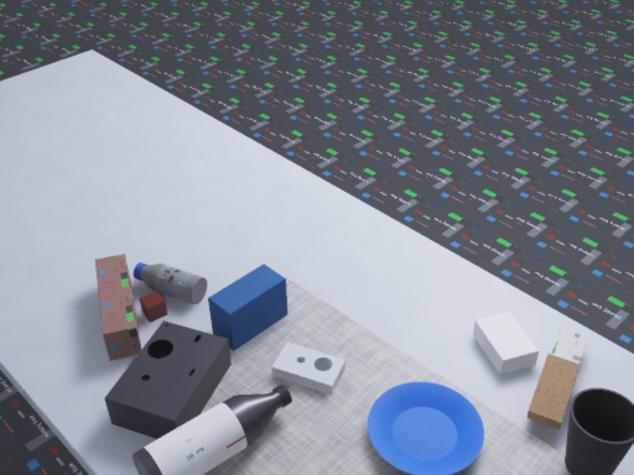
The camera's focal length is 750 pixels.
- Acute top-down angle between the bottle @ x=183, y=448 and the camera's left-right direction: 38°
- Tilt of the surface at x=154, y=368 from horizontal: 0°
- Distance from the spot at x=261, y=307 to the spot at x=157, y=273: 21 centimetres
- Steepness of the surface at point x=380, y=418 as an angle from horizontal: 23°
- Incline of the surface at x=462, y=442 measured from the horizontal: 24°
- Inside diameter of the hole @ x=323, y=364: 3 centimetres
